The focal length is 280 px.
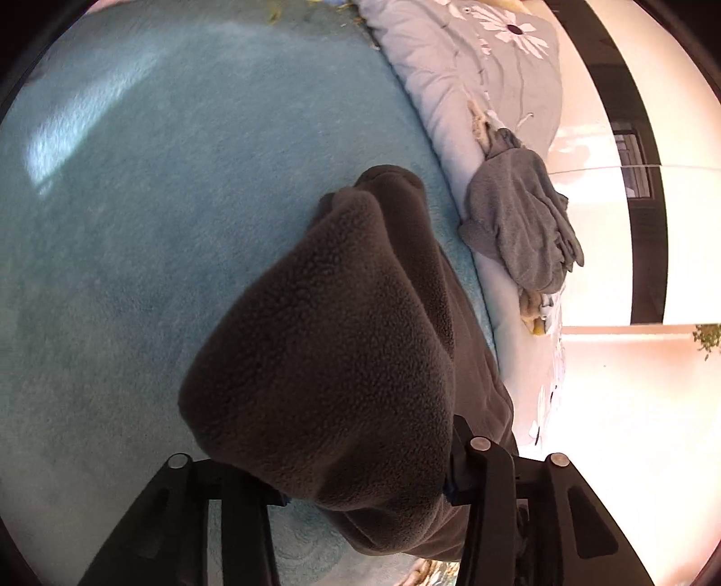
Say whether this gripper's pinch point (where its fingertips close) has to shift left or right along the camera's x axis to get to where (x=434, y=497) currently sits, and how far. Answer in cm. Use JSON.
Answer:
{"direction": "right", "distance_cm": 2.3}

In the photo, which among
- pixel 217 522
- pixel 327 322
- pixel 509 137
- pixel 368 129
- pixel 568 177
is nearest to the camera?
pixel 327 322

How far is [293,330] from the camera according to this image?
0.201ft

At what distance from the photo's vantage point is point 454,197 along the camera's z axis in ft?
1.059

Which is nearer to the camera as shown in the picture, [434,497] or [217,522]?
[434,497]

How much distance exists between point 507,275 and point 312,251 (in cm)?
35.0

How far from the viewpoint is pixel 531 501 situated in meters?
0.063

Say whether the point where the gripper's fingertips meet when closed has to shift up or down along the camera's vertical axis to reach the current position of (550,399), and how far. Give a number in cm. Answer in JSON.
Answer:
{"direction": "down", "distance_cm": 24.2}

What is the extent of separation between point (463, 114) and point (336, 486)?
15.93 inches

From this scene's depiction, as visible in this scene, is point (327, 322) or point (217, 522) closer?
point (327, 322)

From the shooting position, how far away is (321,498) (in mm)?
67

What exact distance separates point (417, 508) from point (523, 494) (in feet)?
0.118

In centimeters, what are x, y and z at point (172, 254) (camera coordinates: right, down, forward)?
(-9.3, -3.0, 10.8)

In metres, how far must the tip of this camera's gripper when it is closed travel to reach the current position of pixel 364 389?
0.064

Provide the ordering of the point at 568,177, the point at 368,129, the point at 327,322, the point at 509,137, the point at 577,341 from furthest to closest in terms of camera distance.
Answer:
the point at 577,341
the point at 568,177
the point at 509,137
the point at 368,129
the point at 327,322

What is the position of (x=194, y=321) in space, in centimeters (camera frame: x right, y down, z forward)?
(-8.3, 0.3, 11.7)

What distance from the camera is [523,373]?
1.368 feet

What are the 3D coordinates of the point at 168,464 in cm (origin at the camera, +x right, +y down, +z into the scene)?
(-6.3, 4.8, 6.2)

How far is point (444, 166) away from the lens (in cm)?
30.1

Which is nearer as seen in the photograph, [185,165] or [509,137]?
[185,165]

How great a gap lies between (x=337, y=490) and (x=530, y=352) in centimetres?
48.8

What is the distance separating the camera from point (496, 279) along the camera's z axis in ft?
1.145

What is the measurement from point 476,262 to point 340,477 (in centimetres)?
34.8

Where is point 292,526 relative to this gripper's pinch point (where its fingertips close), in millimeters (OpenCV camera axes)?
(-48, 106, 11)

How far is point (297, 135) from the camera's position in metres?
0.160

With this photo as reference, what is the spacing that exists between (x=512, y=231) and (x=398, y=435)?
0.295 meters

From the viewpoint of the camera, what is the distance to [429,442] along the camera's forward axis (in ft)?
0.244
